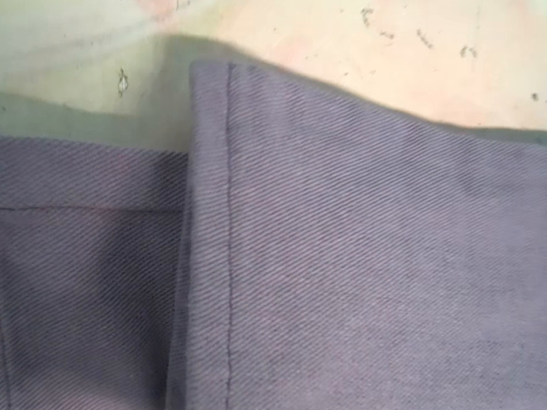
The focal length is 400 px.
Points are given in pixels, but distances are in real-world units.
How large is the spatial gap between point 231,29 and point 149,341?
0.11 m

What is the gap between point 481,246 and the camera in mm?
166

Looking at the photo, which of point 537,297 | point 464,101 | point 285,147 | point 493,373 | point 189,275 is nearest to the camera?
point 189,275

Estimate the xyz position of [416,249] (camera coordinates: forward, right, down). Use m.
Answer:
(0.147, 0.045, 0.015)

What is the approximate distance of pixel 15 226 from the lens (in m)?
0.11

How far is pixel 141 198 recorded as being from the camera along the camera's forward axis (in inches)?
4.93

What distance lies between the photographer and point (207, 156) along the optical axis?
0.12 meters

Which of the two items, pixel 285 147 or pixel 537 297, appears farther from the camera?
pixel 537 297

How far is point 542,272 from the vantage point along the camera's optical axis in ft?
0.59

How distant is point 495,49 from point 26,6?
0.669ft

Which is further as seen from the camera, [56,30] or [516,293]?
[516,293]

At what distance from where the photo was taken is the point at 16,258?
10.6 centimetres

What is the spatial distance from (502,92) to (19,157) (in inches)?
8.54

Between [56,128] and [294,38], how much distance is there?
98 mm

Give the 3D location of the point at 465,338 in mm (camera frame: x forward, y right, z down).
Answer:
(149, 63, 44)

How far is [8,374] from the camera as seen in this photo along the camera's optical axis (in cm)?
10.0

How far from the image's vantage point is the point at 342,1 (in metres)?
0.19

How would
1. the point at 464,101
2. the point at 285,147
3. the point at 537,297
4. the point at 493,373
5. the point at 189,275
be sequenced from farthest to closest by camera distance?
the point at 464,101
the point at 537,297
the point at 493,373
the point at 285,147
the point at 189,275

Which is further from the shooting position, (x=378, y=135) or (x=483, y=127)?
(x=483, y=127)

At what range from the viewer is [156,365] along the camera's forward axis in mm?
120

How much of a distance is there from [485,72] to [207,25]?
0.445 ft

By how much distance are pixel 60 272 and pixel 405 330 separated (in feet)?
0.36

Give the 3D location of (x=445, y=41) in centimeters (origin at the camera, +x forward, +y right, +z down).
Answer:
(21.6, 7.1, -6.3)
